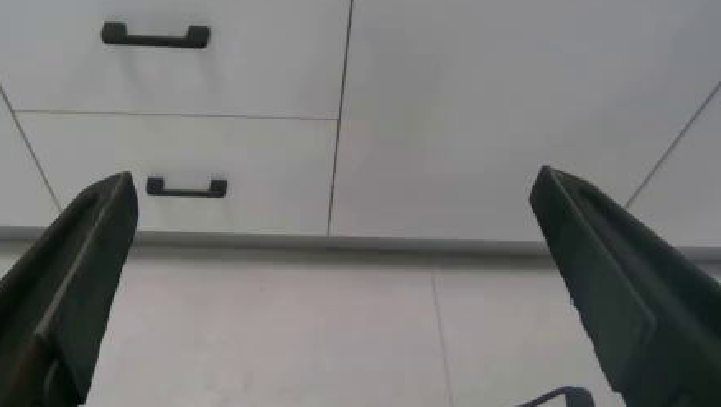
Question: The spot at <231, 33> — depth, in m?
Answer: 0.517 m

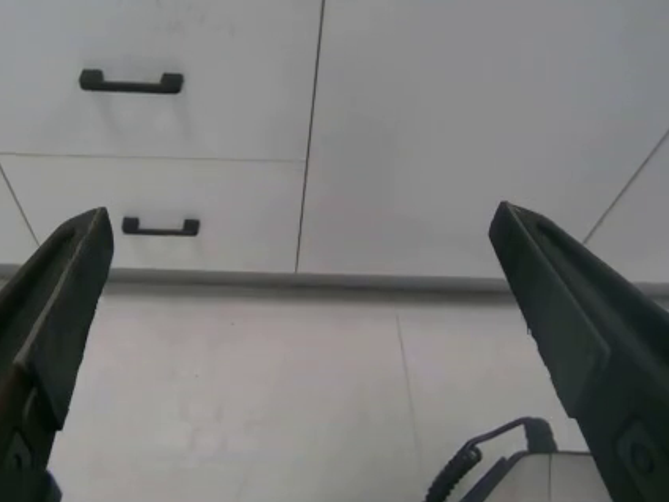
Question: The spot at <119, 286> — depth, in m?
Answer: 0.842 m

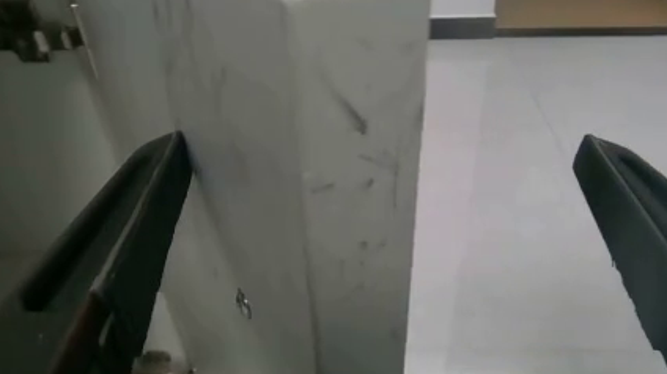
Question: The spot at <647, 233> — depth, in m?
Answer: 0.093 m

